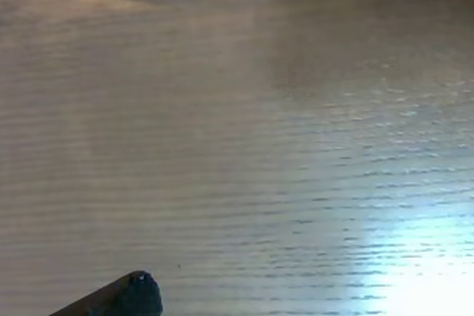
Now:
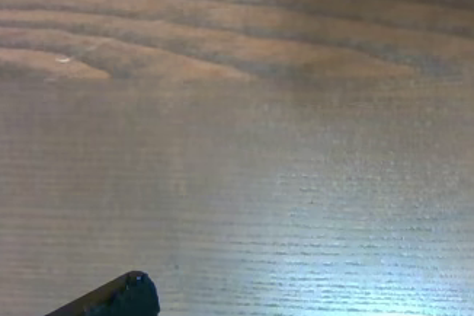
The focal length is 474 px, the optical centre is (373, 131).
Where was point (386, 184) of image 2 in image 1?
[326, 122]
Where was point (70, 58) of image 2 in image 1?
out of view
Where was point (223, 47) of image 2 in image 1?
out of view
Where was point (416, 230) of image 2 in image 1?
[371, 176]
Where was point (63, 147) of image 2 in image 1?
out of view
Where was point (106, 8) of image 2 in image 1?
out of view
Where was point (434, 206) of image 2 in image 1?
[389, 143]
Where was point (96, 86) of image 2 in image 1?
out of view
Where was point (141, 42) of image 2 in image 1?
out of view
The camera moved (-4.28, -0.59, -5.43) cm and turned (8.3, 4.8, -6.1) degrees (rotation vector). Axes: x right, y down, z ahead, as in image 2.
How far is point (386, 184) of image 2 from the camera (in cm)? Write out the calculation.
Match in image 1: (326, 122)
Lens distortion: small
With the camera's turn undone = (326, 122) rotated by (-8.3, -4.8, 6.1) degrees = (283, 184)
Disparity in x = 283 − 386 = -103 px
Pixels from centre = 283 − 373 = -90 px
Depth = (focal length × move right − pixels from centre × move ahead) ÷ disparity = (474 × (-4.28) − (-90) × (-5.43)) ÷ (-103) = (-2028.72 − 488.7) ÷ (-103) = -2517.42 ÷ (-103) = 24.4 cm
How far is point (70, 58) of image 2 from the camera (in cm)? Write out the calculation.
Match in image 1: out of view, so can't triangulate
Depth ≈ 24.5 cm
